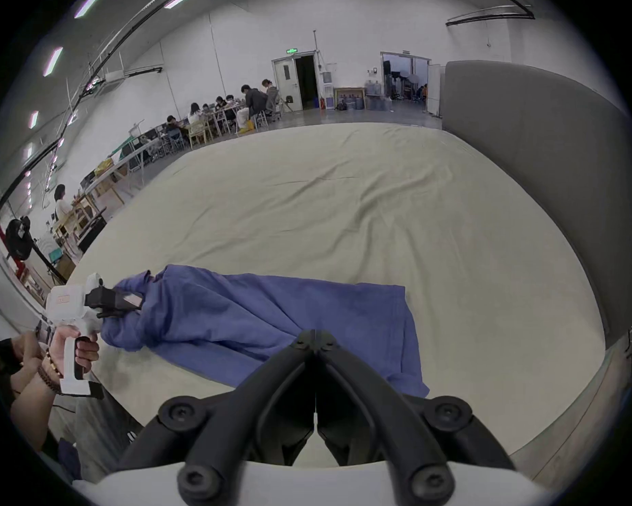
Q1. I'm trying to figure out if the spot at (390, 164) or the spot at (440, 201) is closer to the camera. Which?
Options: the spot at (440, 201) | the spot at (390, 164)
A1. the spot at (440, 201)

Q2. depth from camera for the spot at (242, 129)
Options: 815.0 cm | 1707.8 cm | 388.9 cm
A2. 388.9 cm

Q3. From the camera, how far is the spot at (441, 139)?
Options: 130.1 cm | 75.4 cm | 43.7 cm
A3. 75.4 cm

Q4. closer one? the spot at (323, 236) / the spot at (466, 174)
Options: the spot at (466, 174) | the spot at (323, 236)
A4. the spot at (323, 236)

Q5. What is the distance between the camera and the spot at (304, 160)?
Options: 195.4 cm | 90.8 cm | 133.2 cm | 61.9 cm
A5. 61.9 cm

